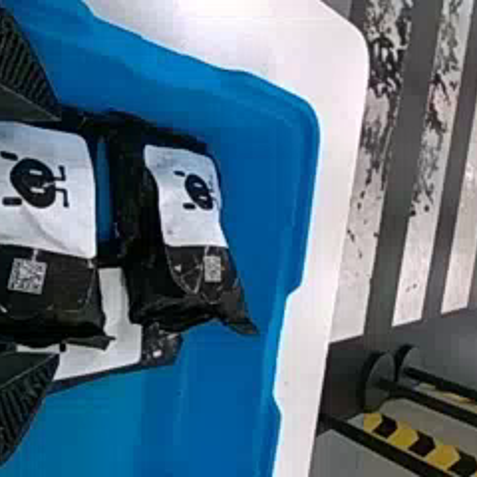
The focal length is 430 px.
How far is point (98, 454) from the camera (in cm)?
28.9
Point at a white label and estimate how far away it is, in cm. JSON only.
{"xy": [181, 169], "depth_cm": 25.9}
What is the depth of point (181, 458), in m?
0.322
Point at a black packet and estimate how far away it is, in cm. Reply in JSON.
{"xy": [181, 277], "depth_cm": 22.5}
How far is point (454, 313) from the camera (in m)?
3.088
